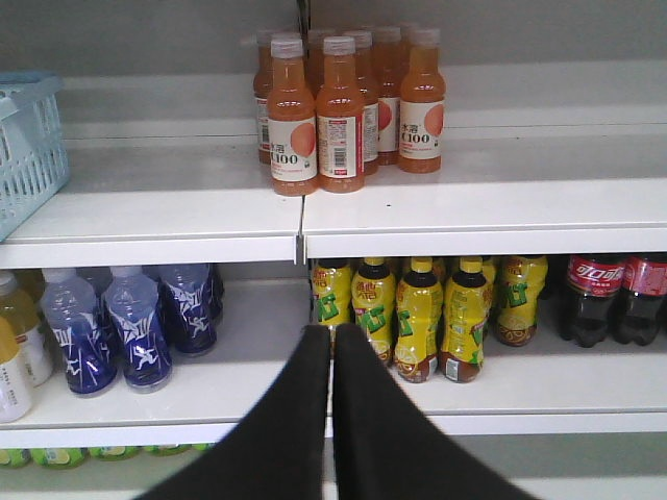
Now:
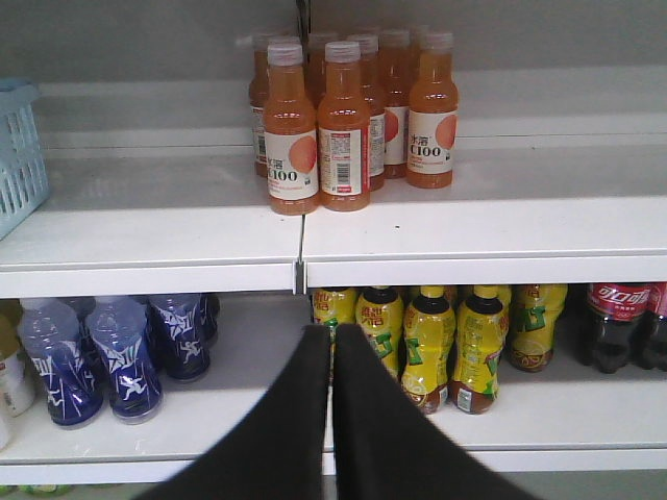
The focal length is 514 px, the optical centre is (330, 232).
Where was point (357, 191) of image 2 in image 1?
[353, 173]
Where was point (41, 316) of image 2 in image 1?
[62, 289]
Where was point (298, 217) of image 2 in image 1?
[298, 197]
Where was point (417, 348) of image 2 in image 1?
[408, 320]
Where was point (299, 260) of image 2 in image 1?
[299, 234]
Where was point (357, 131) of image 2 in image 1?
[353, 118]
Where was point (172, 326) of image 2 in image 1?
[181, 302]
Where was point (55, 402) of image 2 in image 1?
[74, 371]
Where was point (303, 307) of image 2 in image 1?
[303, 290]
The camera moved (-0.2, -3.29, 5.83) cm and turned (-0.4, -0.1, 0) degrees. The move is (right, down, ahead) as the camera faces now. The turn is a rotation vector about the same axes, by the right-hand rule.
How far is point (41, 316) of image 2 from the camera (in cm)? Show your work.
Same point in image 1: (62, 289)
Lens distortion: small
Corrected for the turn = (62, 289) rotated by (0.4, 0.1, 0) degrees = (63, 285)
Shift in y = 285 - 316 = -31 px
Pixels from centre = 285 - 232 = 53 px
Depth = (focal length * move down - pixels from centre * move ahead) / shift = (514 * (-3.29) - 53 * 5.83) / (-31) = (-1691.06 - 308.99) / (-31) = -2000.05 / (-31) = 64.5 cm
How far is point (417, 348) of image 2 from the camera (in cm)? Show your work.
Same point in image 1: (408, 320)
Lens distortion: small
Corrected for the turn = (408, 320) rotated by (0.4, 0.1, 0) degrees = (409, 316)
Shift in y = 316 - 348 = -32 px
Pixels from centre = 316 - 232 = 84 px
Depth = (focal length * move down - pixels from centre * move ahead) / shift = (514 * (-3.29) - 84 * 5.83) / (-32) = (-1691.06 - 489.72) / (-32) = -2180.78 / (-32) = 68.1 cm
